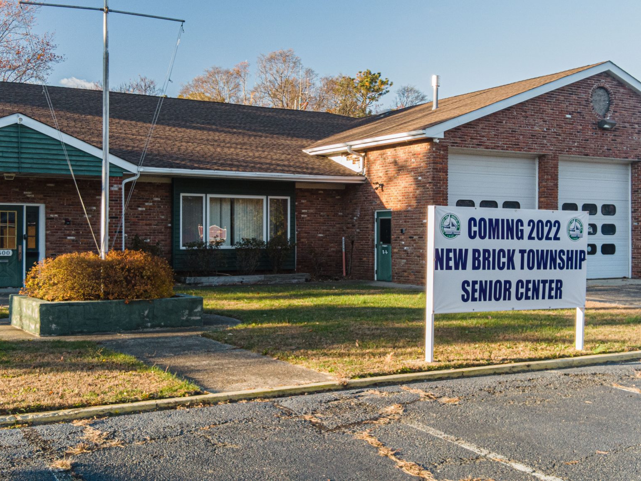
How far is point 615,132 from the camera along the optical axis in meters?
21.4

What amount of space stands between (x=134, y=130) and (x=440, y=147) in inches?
349

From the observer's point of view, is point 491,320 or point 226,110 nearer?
point 491,320

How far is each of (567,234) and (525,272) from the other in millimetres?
905

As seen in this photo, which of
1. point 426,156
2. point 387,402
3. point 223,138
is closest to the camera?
point 387,402

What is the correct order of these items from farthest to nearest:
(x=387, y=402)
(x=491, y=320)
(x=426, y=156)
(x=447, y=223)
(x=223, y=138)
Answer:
(x=223, y=138)
(x=426, y=156)
(x=491, y=320)
(x=447, y=223)
(x=387, y=402)

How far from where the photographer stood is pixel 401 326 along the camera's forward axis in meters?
11.5

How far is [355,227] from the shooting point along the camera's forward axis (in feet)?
71.4

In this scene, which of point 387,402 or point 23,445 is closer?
point 23,445

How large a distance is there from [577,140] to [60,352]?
16.2 metres

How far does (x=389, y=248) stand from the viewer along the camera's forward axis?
20.4 m

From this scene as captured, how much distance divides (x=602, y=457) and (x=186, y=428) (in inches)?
129

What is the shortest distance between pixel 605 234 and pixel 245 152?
11.0 metres

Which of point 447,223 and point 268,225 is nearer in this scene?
point 447,223

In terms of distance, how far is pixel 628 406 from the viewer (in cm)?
691

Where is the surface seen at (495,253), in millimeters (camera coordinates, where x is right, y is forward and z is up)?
(2211, 9259, -166)

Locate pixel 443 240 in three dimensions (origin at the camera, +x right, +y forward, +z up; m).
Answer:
(1.49, 8.90, 0.00)

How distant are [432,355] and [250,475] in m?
4.15

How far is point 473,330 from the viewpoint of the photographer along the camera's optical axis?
11.3m

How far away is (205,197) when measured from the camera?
2034 centimetres

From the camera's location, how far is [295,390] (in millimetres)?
7386

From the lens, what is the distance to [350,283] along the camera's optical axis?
19844 millimetres

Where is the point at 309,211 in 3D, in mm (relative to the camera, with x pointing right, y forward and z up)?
(-331, 21895, 859)
